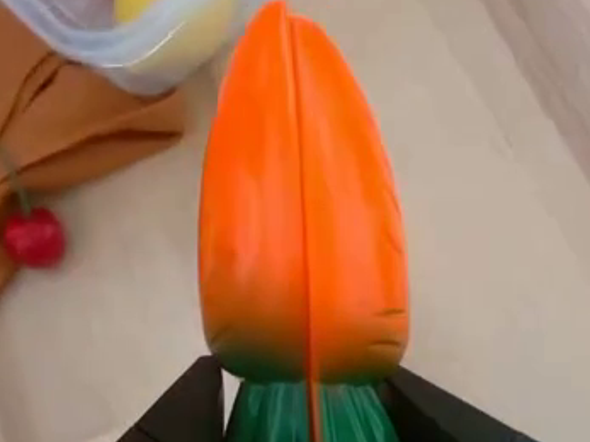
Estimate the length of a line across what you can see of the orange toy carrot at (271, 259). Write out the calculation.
Actual span: about 3.2 cm
Opposite edges: (199, 263), (403, 252)
Span in pixels = sqrt((403 - 199)^2 + (263 - 252)^2) = 204 px
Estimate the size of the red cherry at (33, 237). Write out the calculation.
Actual span: about 2.3 cm
Opposite edges: (4, 237), (63, 237)
Span in pixels = 63 - 4 = 59 px
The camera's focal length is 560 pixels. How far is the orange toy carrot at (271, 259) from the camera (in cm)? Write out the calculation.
Depth = focal length * actual span / span in pixels = 560 * 3.2 / 204 = 8.8 cm
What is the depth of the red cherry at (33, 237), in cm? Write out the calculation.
Depth = focal length * actual span / span in pixels = 560 * 2.3 / 59 = 21.8 cm
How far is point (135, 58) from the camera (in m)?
0.177
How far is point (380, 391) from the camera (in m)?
0.097
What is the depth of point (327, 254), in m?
0.082
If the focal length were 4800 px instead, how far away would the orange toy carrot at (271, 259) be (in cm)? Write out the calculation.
Depth = focal length * actual span / span in pixels = 4800 * 3.2 / 204 = 75.3 cm
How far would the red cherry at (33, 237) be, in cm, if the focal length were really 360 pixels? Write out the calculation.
Depth = focal length * actual span / span in pixels = 360 * 2.3 / 59 = 14.0 cm
